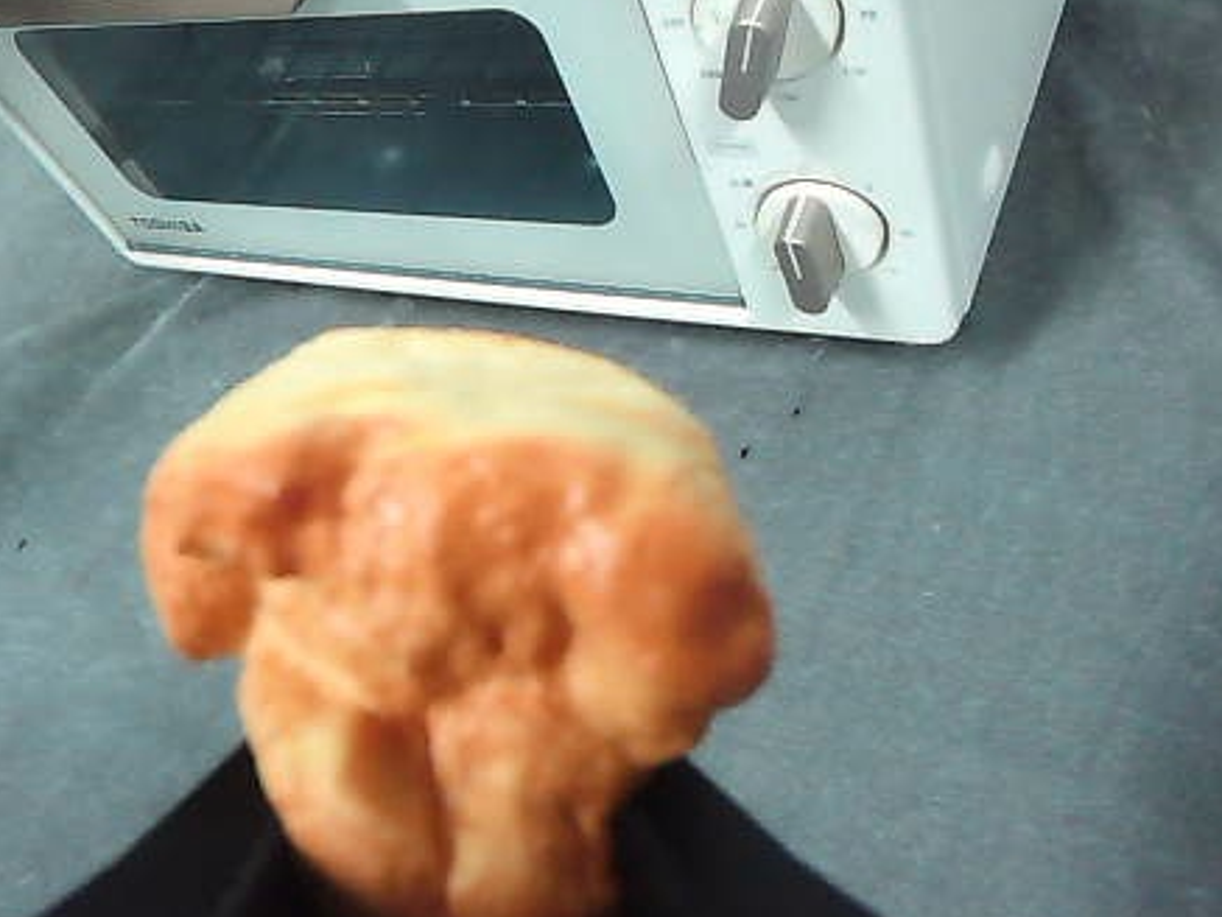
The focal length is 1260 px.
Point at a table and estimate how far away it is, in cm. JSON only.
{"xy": [1041, 663], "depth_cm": 34.0}
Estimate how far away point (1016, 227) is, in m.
0.424
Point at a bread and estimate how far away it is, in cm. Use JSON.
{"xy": [459, 613], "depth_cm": 8.3}
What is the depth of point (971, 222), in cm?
36.3
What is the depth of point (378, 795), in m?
0.085
